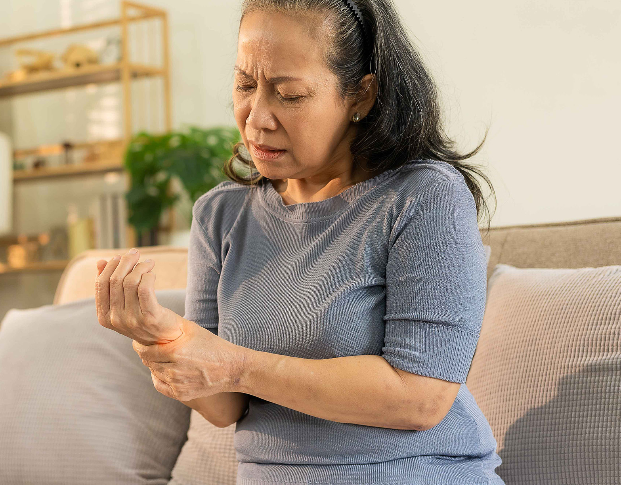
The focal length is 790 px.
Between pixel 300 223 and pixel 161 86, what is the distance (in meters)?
3.00

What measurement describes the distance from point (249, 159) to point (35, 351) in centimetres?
64

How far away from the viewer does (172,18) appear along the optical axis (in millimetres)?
3807

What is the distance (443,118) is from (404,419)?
0.51m

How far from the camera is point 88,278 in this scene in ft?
6.09

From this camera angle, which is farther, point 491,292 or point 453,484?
point 491,292

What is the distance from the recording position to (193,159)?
10.8 feet

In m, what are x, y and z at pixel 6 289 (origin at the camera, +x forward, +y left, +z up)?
(4.33, 1.69, -0.26)

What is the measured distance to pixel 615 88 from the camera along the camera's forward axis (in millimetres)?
2575

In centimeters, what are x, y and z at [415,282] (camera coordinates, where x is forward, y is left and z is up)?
(95, -13, -5)

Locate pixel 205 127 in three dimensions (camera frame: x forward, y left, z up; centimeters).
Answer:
(378, 50, 55)

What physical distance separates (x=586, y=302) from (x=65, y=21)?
11.9 feet

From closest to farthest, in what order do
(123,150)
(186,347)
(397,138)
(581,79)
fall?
(186,347) < (397,138) < (581,79) < (123,150)

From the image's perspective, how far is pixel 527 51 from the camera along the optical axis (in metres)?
2.74

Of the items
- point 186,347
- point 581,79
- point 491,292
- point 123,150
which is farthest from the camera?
point 123,150

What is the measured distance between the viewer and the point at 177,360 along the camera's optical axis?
2.91 feet

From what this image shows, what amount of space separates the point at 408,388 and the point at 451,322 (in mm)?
93

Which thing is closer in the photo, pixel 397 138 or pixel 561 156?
pixel 397 138

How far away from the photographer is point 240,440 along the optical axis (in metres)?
1.07

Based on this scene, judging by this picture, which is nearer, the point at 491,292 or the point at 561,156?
the point at 491,292

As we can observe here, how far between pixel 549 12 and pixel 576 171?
0.55 m

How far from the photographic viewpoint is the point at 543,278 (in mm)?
1328

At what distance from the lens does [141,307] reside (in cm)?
83
